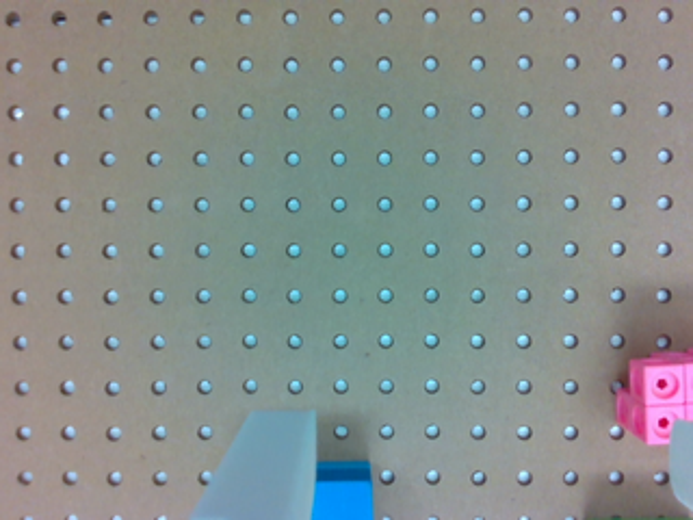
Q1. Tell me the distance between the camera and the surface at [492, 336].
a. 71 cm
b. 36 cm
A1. b

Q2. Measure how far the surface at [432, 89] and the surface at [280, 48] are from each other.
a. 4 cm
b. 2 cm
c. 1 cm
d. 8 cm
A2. d

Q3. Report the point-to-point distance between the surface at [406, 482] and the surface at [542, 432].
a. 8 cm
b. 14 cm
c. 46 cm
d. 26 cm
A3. a

